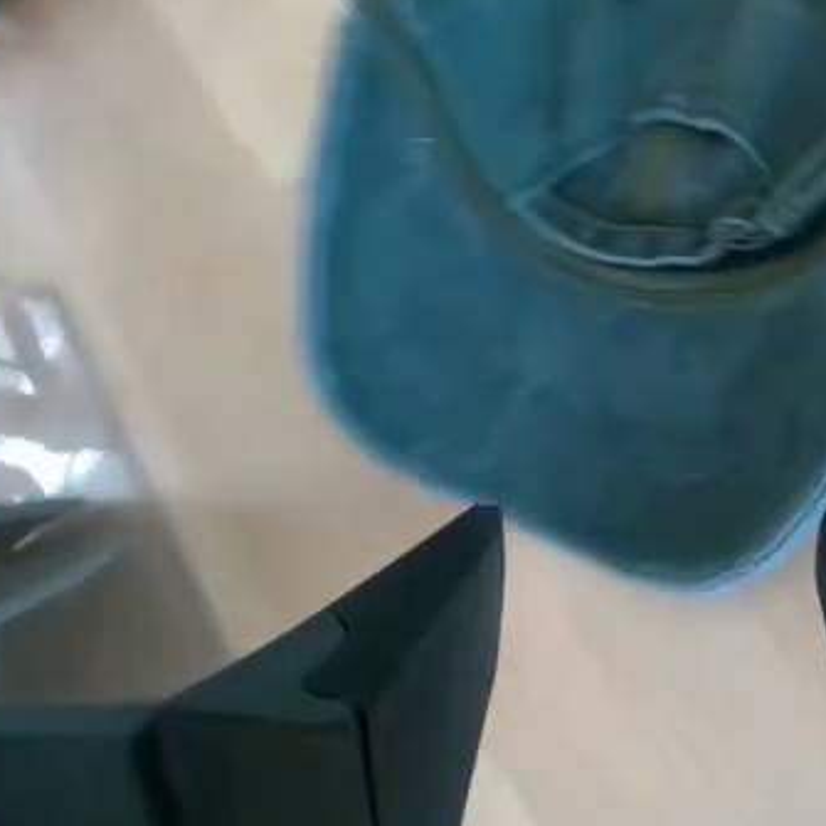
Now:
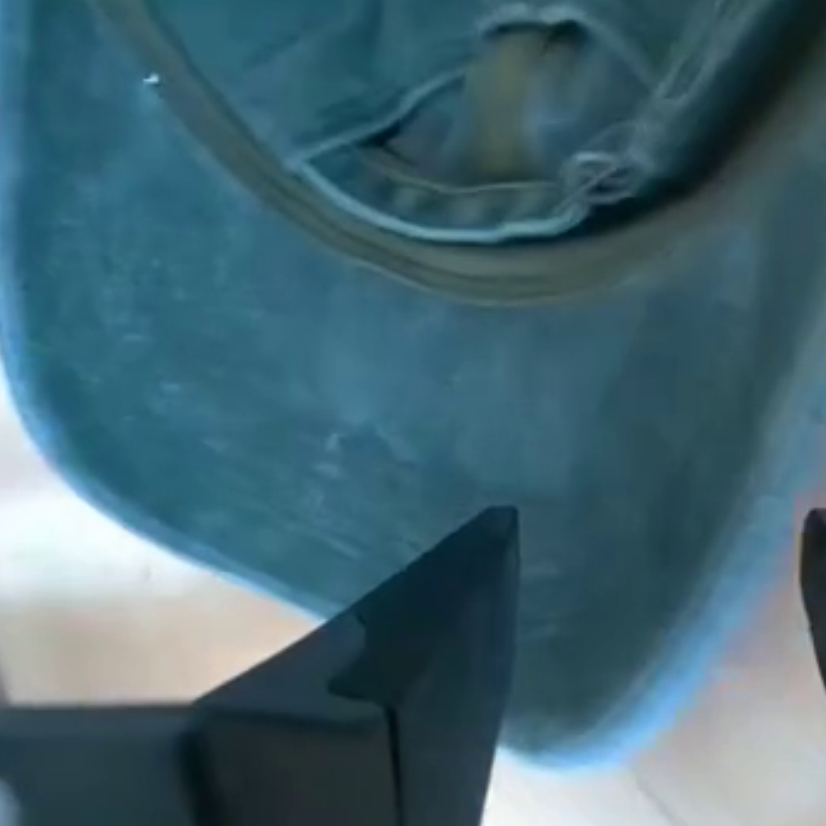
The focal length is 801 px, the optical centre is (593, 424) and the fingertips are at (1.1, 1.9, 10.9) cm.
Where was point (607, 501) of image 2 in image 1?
[738, 439]
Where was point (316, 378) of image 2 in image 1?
[516, 348]
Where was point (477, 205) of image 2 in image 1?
[637, 241]
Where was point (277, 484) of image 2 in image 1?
[479, 422]
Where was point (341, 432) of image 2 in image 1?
[532, 386]
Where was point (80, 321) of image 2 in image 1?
[353, 305]
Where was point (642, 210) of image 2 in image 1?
[762, 255]
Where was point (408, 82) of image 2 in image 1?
[579, 147]
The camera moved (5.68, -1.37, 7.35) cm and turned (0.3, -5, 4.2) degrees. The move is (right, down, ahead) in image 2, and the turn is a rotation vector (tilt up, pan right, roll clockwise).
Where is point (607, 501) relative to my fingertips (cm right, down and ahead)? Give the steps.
Match in image 1: (738, 439)
Lens distortion: small
Corrected for the turn = (738, 439) rotated by (-0.3, 5, -4.2) degrees = (812, 430)
Shift in x = 812 − 607 = 205 px
Pixels from centre = 812 − 593 = 219 px
Depth = (focal length × move right − pixels from centre × move ahead) / shift = (801 × 5.68 − 219 × 7.35) / 205 = (4549.68 − 1609.65) / 205 = 2940.03 / 205 = 14.3 cm
Right of the camera = (x − centre x) × depth / focal length = (607 − 593) × 14.3 / 801 = 0.2 cm
Down from the camera = (y − centre y) × depth / focal length = (501 − 424) × 14.3 / 801 = 1.4 cm
Offset = (right, down, depth) − fingertips = (0.2, 1.4, 14.3) − (1.1, 1.9, 10.9) = (-0.9, -0.5, 3.4) cm
Between the fingers? no
